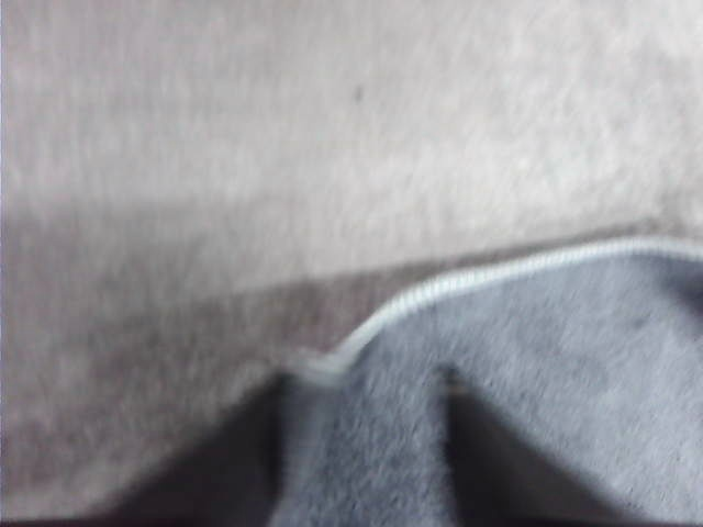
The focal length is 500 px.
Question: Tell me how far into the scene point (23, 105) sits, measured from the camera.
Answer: 10.5 cm.

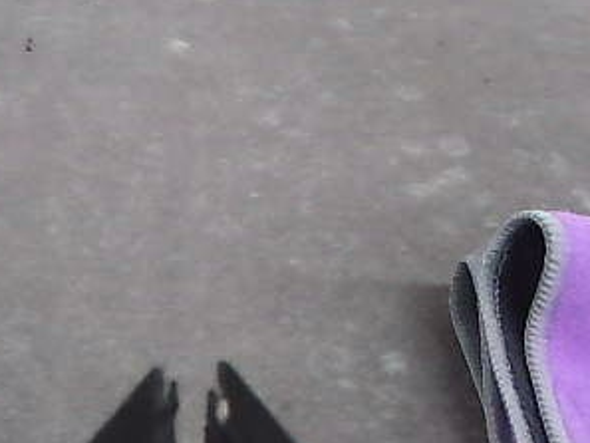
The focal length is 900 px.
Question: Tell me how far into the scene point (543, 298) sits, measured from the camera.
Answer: 27.5 cm.

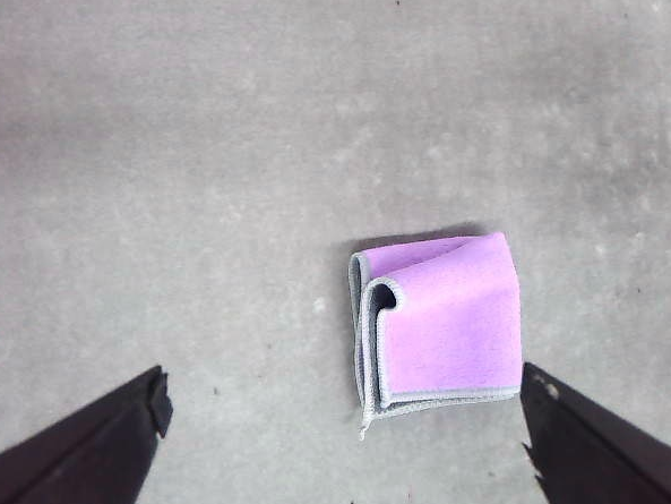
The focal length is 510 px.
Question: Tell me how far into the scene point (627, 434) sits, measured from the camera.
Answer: 9.2 cm.

